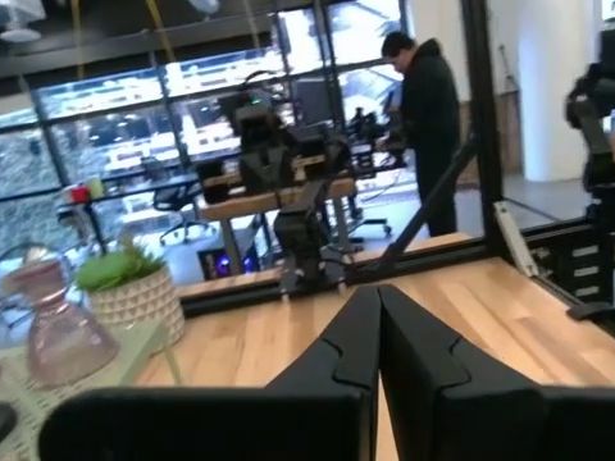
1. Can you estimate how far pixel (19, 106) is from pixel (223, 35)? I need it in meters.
2.212 meters.
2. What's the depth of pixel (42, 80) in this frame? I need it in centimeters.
440.6 centimeters.
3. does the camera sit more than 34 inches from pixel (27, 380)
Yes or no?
No.
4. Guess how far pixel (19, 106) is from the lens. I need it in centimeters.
446.9 centimeters.
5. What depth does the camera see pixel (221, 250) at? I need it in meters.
2.633 meters.
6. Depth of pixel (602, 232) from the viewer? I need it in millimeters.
760 millimeters.
